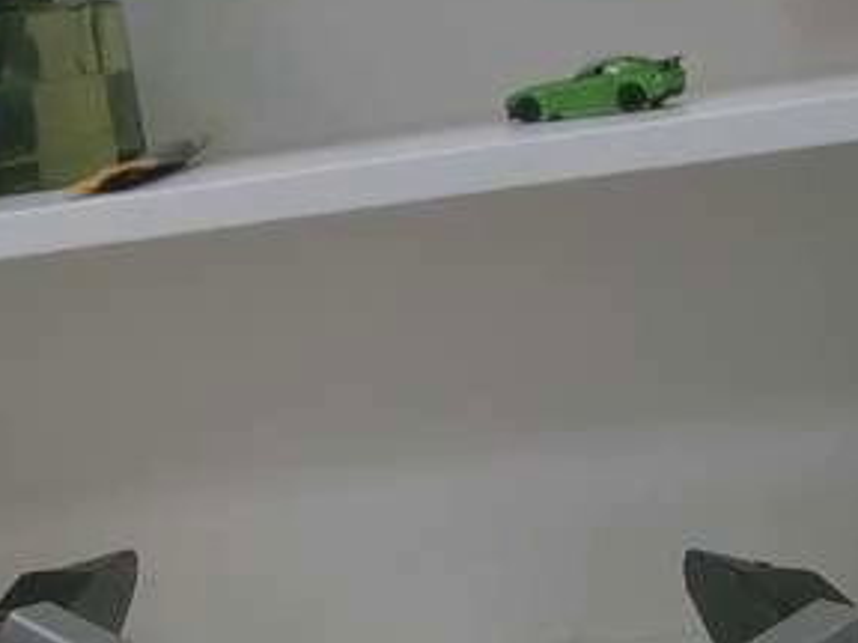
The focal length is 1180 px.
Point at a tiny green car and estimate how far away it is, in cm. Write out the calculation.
Position in the image: (594, 90)
Edges: (503, 100), (686, 76)
Size in pixels = sqrt((686 - 503)^2 + (100 - 76)^2) = 185 px
Physical size: about 8.3 cm
Distance = focal length * physical size / size in pixels = 1180 * 8.3 / 185 = 52.9 cm
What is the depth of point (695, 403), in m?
0.718
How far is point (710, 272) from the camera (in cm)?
70.2
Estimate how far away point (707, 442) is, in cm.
72.3
